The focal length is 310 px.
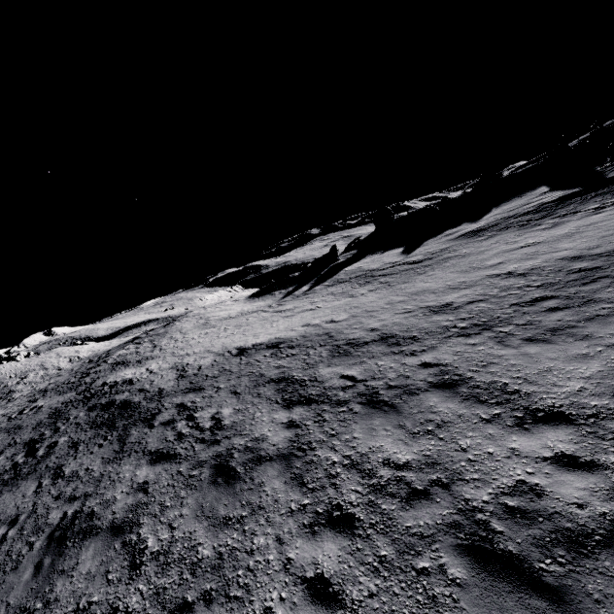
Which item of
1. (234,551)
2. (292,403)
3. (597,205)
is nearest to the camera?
(234,551)

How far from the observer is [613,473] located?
14.0 ft

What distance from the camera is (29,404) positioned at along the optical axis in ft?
65.8

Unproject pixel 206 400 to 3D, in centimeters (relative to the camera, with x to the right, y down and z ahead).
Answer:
(-378, 354, 1166)

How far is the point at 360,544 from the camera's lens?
4765 mm

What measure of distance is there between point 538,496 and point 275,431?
573cm

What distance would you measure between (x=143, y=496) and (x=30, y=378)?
3353 cm

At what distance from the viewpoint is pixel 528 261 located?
1395cm

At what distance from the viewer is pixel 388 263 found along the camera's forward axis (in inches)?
1117

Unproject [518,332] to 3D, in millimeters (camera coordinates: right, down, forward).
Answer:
(5842, 723, 8590)

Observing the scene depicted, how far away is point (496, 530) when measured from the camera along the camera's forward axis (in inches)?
165

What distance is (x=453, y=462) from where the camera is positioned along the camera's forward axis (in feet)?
17.8

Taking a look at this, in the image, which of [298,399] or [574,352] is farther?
[298,399]

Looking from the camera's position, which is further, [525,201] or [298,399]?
[525,201]

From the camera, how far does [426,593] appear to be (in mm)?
3902

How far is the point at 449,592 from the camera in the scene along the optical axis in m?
3.81

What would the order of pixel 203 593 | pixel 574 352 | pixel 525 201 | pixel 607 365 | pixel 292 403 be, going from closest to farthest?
pixel 203 593, pixel 607 365, pixel 574 352, pixel 292 403, pixel 525 201

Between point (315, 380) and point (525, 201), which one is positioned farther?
point (525, 201)

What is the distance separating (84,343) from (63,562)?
161ft

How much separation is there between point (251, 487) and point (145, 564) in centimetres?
227

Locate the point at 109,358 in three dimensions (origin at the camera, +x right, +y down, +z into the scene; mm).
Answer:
(-15539, 4041, 24421)

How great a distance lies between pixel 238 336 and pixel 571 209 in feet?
74.6

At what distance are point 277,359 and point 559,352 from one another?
9.41m
